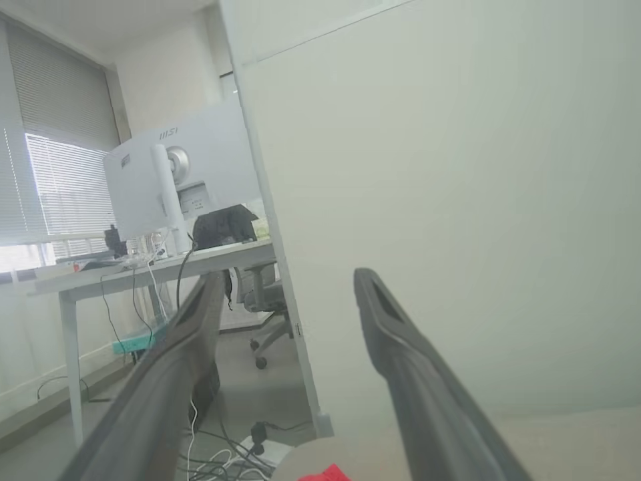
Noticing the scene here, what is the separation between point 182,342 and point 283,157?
0.859 metres

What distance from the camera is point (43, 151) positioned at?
238.8cm

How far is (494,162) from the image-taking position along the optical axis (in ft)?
2.613

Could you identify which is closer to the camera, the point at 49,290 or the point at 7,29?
the point at 49,290

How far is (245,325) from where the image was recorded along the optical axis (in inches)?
125.60

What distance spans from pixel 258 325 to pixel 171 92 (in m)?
2.371

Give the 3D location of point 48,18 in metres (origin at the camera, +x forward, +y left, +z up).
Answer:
(2.456, 2.199, 1.814)

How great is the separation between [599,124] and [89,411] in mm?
2695

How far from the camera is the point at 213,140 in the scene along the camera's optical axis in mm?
1136

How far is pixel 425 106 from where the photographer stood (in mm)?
815

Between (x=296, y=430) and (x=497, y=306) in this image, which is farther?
(x=296, y=430)

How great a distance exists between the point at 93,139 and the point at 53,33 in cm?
88.7

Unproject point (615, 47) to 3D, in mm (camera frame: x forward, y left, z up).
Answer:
(733, -633, 415)

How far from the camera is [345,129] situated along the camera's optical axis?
0.854 metres

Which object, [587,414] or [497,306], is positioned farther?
[497,306]

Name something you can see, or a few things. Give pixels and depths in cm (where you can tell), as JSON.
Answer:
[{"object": "monitor", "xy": [167, 181], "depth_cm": 108.3}, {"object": "garment", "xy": [326, 474]}]

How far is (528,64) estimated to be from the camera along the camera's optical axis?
768mm

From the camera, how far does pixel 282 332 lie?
231.5 centimetres
